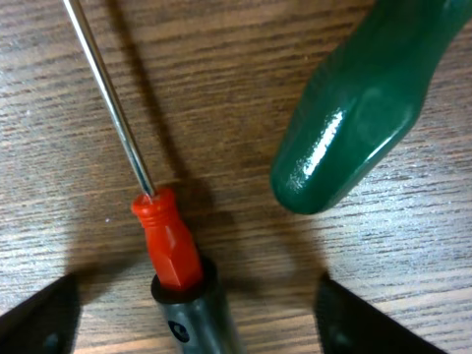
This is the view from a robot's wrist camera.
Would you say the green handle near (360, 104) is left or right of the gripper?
right
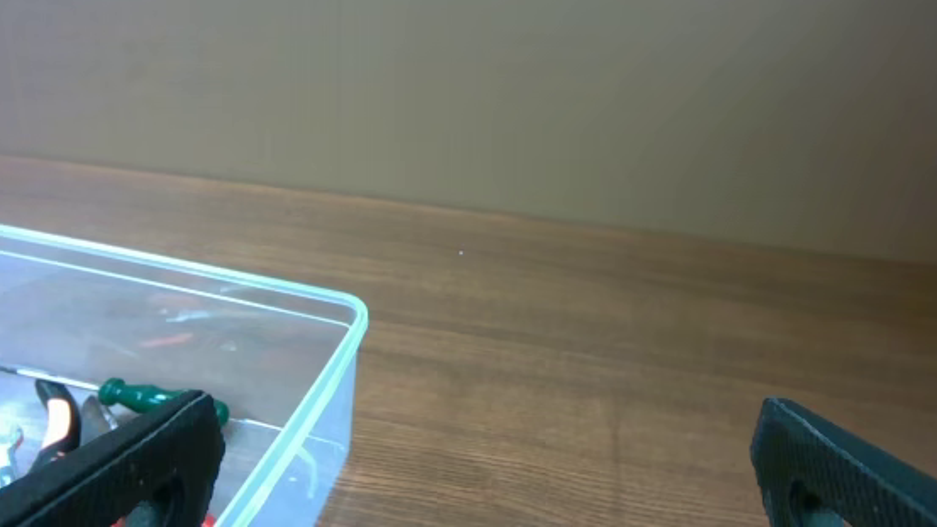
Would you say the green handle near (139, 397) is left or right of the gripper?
left
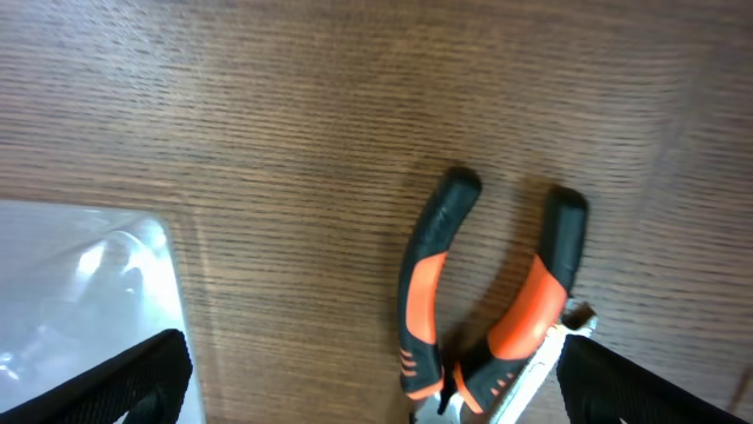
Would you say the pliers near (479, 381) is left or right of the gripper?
right
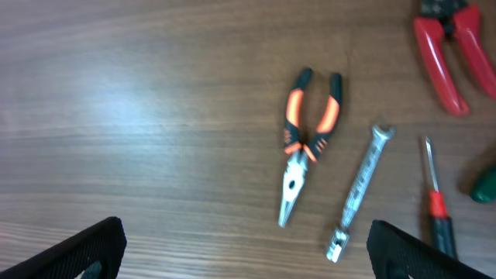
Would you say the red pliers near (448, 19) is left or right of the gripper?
right
